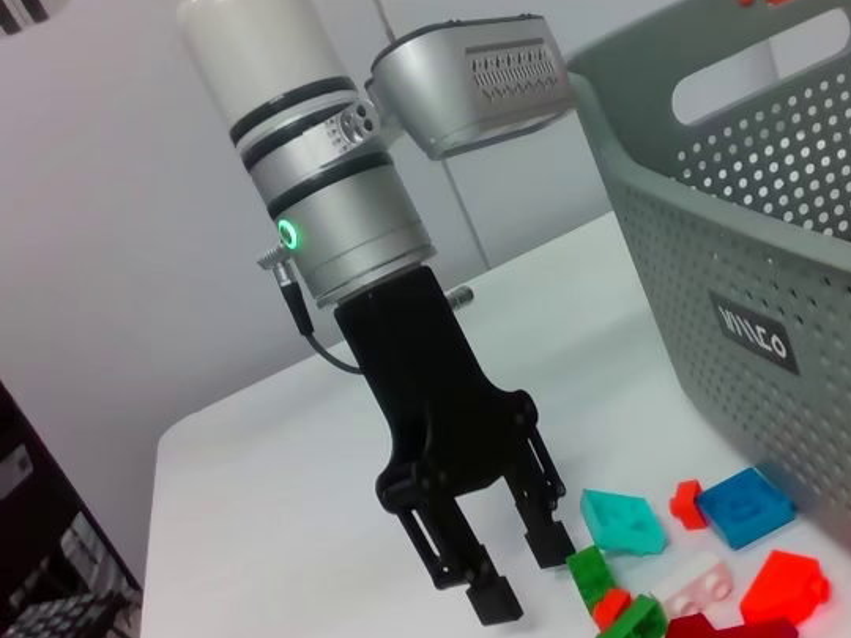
The real width of the blue block seen at 744,508 is roughly 34 mm.
Seen from the camera, the blue block seen at 744,508 lies at a depth of 416 mm.
